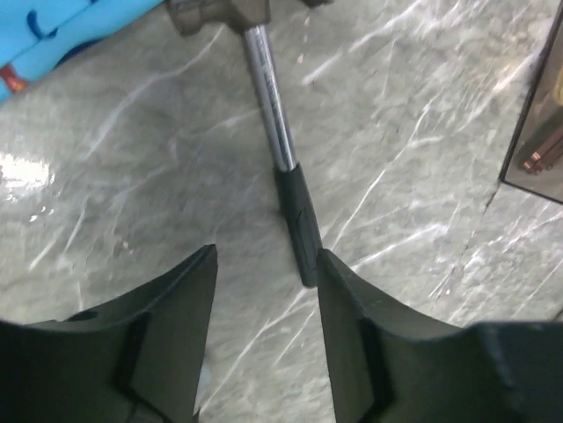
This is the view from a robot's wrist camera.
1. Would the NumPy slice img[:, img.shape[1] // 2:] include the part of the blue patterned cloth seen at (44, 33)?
no
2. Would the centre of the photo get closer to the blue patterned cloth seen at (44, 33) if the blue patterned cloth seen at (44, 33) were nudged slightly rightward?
yes
